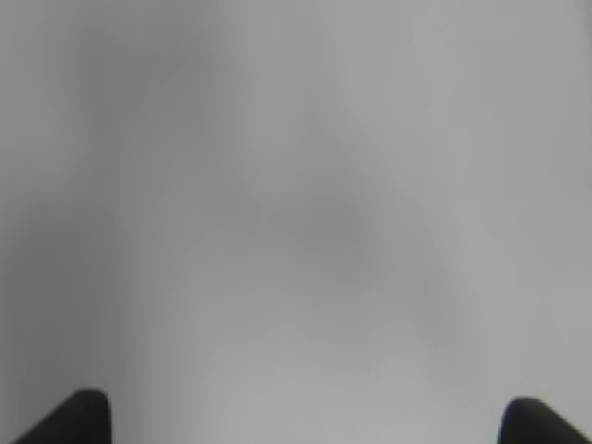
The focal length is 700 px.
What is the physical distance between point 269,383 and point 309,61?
11.1cm

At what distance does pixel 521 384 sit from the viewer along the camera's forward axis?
233 millimetres

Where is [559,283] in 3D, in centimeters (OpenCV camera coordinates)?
(8.9, 2.1, 23.7)

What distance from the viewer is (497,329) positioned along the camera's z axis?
0.771 feet

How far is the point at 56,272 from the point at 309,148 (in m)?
0.10

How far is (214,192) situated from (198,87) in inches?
1.47

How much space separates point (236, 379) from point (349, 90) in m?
0.11

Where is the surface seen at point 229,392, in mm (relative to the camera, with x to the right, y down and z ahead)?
(-22, 56, 230)

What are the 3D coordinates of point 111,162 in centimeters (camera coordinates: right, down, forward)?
(-6.3, -2.0, 23.9)

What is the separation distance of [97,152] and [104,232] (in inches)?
1.08

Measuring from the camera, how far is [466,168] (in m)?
0.24

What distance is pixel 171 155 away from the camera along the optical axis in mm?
240

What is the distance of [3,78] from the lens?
0.796 feet

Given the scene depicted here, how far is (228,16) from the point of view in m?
0.25

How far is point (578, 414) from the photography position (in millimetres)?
232

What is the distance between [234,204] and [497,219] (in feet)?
0.30

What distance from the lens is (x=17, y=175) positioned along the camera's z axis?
0.24m

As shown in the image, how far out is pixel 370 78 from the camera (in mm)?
245
